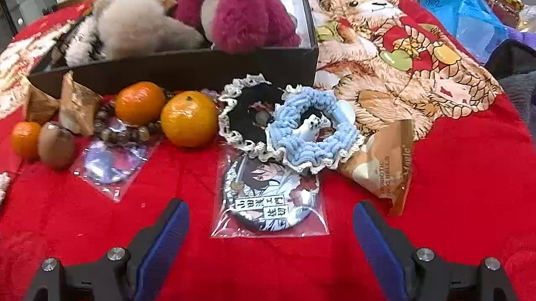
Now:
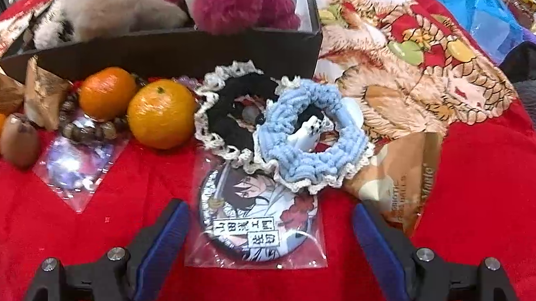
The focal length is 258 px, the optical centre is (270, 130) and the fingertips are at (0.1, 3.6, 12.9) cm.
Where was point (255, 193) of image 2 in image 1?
[269, 177]
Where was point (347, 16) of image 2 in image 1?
[343, 31]
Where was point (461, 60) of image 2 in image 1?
[447, 63]
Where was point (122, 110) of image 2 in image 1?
[154, 116]
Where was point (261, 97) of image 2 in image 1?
[271, 104]
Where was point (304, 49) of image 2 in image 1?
[304, 62]
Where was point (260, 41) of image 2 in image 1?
[267, 57]
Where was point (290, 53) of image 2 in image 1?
[292, 66]
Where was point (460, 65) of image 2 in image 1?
[446, 68]
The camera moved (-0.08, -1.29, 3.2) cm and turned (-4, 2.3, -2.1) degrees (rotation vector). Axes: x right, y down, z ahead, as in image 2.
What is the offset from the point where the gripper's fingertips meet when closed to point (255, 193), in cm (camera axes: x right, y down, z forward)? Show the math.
Same point in image 1: (269, 177)
Lens distortion: small
Without the rotation = (269, 177) rotated by (4, -2.3, 2.1) degrees = (257, 158)
Disparity in y = 158 - 193 = -35 px
Pixels from centre = 158 - 130 = 28 px
Depth = (focal length · move down - pixels from centre · move ahead) / disparity = (258 · (-1.29) - 28 · 3.2) / (-35) = (-332.82 - 89.6) / (-35) = -422.42 / (-35) = 12.1 cm
Right of the camera = (x - centre x) · depth / focal length = (255 - 270) · 12.1 / 258 = -0.7 cm
Down from the camera = (y - centre y) · depth / focal length = (193 - 130) · 12.1 / 258 = 3.0 cm
Offset = (right, down, depth) - fingertips = (-0.7, 3.0, 12.1) - (0.1, 3.6, 12.9) = (-0.8, -0.6, -0.8) cm
Would closing now pinch that exact spot? yes
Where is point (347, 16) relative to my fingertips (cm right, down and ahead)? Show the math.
Same point in image 1: (343, 31)
Lens distortion: too large to triangulate
Depth by eye ≈ 22.9 cm
Right of the camera ≈ 7.7 cm
Down from the camera ≈ -11.4 cm
Offset = (right, down, depth) - fingertips = (7.7, -11.4, 22.9) - (0.1, 3.6, 12.9) = (7.6, -15.0, 10.0) cm
Would closing now pinch that exact spot? no
